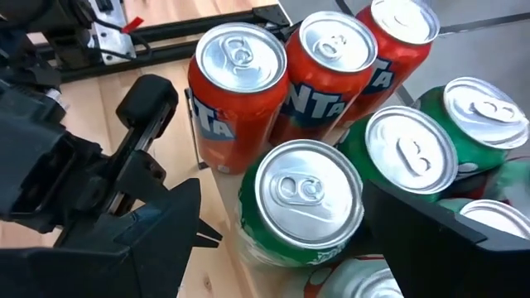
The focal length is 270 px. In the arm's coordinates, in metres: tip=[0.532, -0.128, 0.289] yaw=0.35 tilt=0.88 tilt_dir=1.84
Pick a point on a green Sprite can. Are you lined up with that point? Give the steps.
Green Sprite can: at (302, 208)
Going straight down, the gripper lands at: (281, 206)
Offset right in the image ~ 0.010 m
Offset up in the image ~ -0.001 m
Image right, in the arm's axes = (cos(yaw), sin(yaw)) = (cos(0.35), sin(0.35)) = (0.939, 0.343)
Image up, in the arm's axes = (-sin(yaw), cos(yaw)) = (-0.343, 0.939)
Move = offset right * image right + offset up * image up = 0.010 * (0.939, 0.343) + (-0.001) * (-0.343, 0.939) = (0.010, 0.002) m
Goal = tip + move = (0.532, -0.128) + (0.010, 0.002) = (0.542, -0.126) m
Length of the move = sqrt(0.010**2 + 0.002**2) = 0.010 m
Lined up (within 0.02 m)? 0.010 < 0.02, so yes
